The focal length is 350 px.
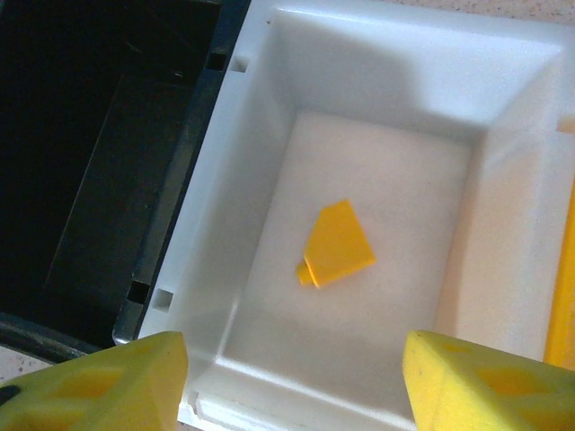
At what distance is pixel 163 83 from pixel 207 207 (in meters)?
0.138

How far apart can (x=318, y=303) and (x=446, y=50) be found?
12.7cm

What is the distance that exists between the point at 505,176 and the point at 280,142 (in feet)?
0.346

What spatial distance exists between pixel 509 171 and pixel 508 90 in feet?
0.114

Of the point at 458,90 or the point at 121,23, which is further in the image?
the point at 121,23

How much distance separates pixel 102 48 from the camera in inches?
7.71

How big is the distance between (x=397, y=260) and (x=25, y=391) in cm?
15.9

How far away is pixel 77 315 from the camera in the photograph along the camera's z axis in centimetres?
19.9

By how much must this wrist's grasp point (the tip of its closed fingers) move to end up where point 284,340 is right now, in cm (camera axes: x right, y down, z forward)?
(-0.4, 2.9, 9.1)

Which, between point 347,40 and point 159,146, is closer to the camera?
point 347,40

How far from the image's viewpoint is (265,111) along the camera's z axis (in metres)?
0.151

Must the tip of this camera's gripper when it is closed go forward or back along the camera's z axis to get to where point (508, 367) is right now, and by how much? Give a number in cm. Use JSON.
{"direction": "back", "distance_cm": 2.3}

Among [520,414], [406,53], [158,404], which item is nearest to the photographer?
[520,414]

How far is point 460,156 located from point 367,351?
0.114m

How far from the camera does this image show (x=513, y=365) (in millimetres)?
70

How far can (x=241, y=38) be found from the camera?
5.22 inches

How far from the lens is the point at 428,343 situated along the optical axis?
80 millimetres

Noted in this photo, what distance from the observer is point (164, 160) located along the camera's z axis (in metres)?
0.213

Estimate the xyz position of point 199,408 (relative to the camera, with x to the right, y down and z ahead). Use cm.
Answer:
(-3.7, 7.9, 14.5)

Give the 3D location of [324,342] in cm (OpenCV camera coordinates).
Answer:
(1.8, 6.4, 18.1)

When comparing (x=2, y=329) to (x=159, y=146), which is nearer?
(x=2, y=329)

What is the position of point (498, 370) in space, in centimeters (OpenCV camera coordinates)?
(4.2, 3.0, 7.0)

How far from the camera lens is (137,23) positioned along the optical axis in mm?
166

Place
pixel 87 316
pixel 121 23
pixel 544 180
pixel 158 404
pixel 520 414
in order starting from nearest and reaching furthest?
pixel 520 414
pixel 158 404
pixel 544 180
pixel 121 23
pixel 87 316

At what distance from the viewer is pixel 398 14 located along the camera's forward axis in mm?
126

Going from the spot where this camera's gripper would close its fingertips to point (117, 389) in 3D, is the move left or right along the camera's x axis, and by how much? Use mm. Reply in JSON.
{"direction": "left", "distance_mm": 32}

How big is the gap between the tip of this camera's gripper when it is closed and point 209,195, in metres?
0.060
